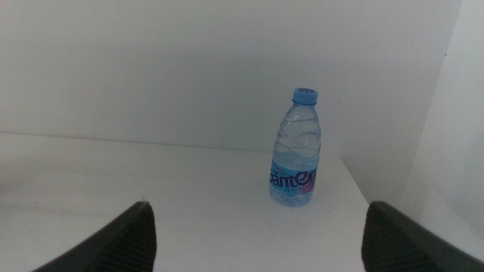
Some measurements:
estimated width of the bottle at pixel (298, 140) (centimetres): 5.9
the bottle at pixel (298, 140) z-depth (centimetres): 43.9
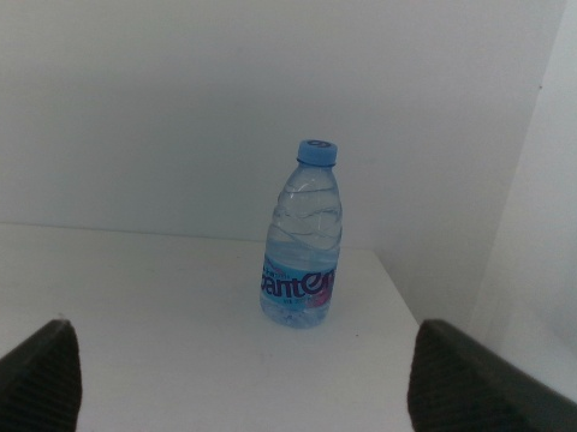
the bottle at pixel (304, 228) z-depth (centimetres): 44.2
